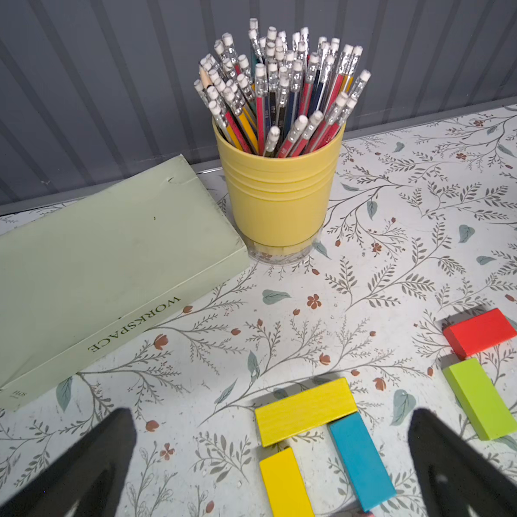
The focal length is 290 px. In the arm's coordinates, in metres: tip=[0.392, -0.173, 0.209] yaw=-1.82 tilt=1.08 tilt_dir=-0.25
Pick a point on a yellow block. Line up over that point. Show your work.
Yellow block: pixel (303, 412)
Going straight down, the gripper lands at: (272, 454)
Offset right in the image ~ 0.028 m
Offset up in the image ~ 0.030 m
Image right, in the arm's axes = (cos(yaw), sin(yaw)) = (cos(-1.82), sin(-1.82)) = (-0.247, -0.969)
Image up, in the arm's axes = (-sin(yaw), cos(yaw)) = (0.969, -0.247)
Move = offset right * image right + offset up * image up = 0.028 * (-0.247, -0.969) + 0.030 * (0.969, -0.247) = (0.022, -0.035) m
Target = tip + move = (0.392, -0.173) + (0.022, -0.035) = (0.414, -0.208) m
Distance to move = sqrt(0.022**2 + (-0.035)**2) = 0.041 m
Lined up to begin with (within 0.02 m)? 0.041 >= 0.02, so no
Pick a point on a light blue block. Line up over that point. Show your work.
Light blue block: pixel (366, 471)
Going straight down, the gripper lands at: (272, 454)
Offset right in the image ~ 0.076 m
Offset up in the image ~ -0.012 m
Image right, in the arm's axes = (cos(yaw), sin(yaw)) = (cos(-1.82), sin(-1.82)) = (-0.247, -0.969)
Image up, in the arm's axes = (-sin(yaw), cos(yaw)) = (0.969, -0.247)
Move = offset right * image right + offset up * image up = 0.076 * (-0.247, -0.969) + (-0.012) * (0.969, -0.247) = (-0.030, -0.071) m
Target = tip + move = (0.392, -0.173) + (-0.030, -0.071) = (0.362, -0.244) m
Distance to move = sqrt((-0.030)**2 + (-0.071)**2) = 0.077 m
Lined up to begin with (within 0.02 m)? 0.077 >= 0.02, so no
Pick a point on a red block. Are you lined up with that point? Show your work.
Red block: pixel (481, 332)
Going straight down, the gripper lands at: (272, 454)
Offset right in the image ~ 0.209 m
Offset up in the image ~ 0.094 m
Image right, in the arm's axes = (cos(yaw), sin(yaw)) = (cos(-1.82), sin(-1.82)) = (-0.247, -0.969)
Image up, in the arm's axes = (-sin(yaw), cos(yaw)) = (0.969, -0.247)
Move = offset right * image right + offset up * image up = 0.209 * (-0.247, -0.969) + 0.094 * (0.969, -0.247) = (0.039, -0.226) m
Target = tip + move = (0.392, -0.173) + (0.039, -0.226) = (0.431, -0.399) m
Distance to move = sqrt(0.039**2 + (-0.226)**2) = 0.229 m
Lined up (within 0.02 m)? 0.229 >= 0.02, so no
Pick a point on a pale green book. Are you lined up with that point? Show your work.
Pale green book: pixel (76, 281)
Going straight down, the gripper lands at: (272, 454)
Offset right in the image ~ -0.205 m
Offset up in the image ~ 0.144 m
Image right, in the arm's axes = (cos(yaw), sin(yaw)) = (cos(-1.82), sin(-1.82)) = (-0.247, -0.969)
Image up, in the arm's axes = (-sin(yaw), cos(yaw)) = (0.969, -0.247)
Move = offset right * image right + offset up * image up = -0.205 * (-0.247, -0.969) + 0.144 * (0.969, -0.247) = (0.190, 0.163) m
Target = tip + move = (0.392, -0.173) + (0.190, 0.163) = (0.582, -0.010) m
Distance to move = sqrt(0.190**2 + 0.163**2) = 0.250 m
Lined up (within 0.02 m)? 0.250 >= 0.02, so no
